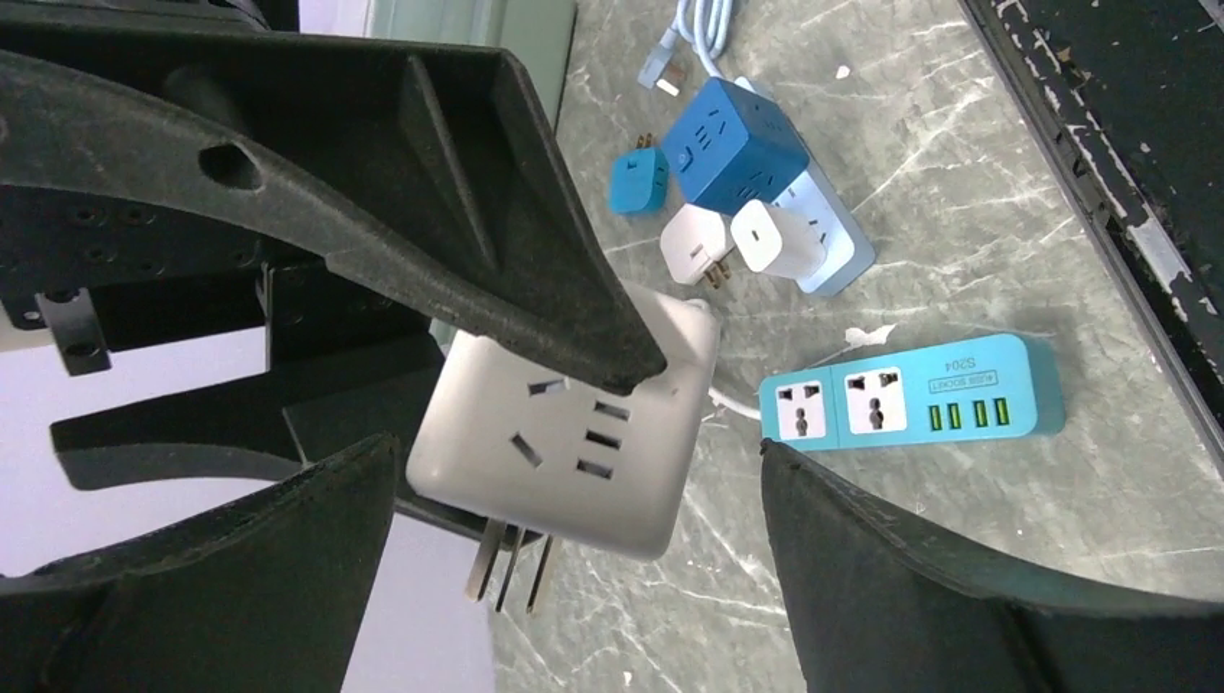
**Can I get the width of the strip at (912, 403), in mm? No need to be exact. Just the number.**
48

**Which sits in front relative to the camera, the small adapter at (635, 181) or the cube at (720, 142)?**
cube

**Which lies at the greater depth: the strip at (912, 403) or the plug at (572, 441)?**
strip

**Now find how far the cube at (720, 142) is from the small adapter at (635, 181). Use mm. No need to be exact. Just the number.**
184

